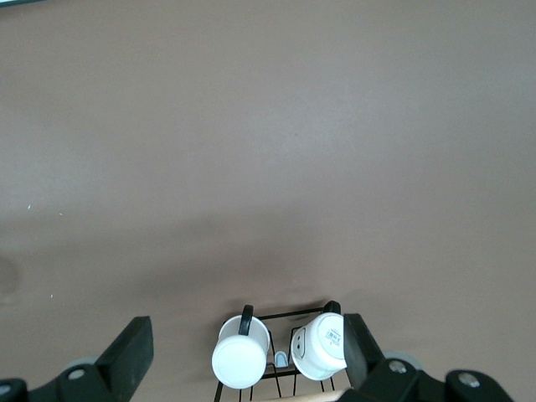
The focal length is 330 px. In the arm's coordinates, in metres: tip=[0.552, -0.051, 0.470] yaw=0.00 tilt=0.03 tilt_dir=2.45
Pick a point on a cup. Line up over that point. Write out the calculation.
Cup: pixel (239, 356)
Going straight down, the gripper lands at: (268, 209)
Offset right in the image ≈ -0.046 m
Offset up in the image ≈ -0.219 m
Image right, in the arm's axes = (cos(yaw), sin(yaw)) = (cos(0.00), sin(0.00)) = (1.000, 0.000)
Image up, in the arm's axes = (-sin(yaw), cos(yaw)) = (0.000, 1.000)
Move = offset right × image right + offset up × image up = -0.046 × (1.000, 0.000) + (-0.219) × (0.000, 1.000) = (-0.046, -0.219) m
New position = tip + move = (0.552, -0.051) + (-0.046, -0.219) = (0.506, -0.270) m
Distance to move = √((-0.046)² + (-0.219)²) = 0.224 m
Lined up already (within 0.02 m)? 0.224 ≥ 0.02, so no
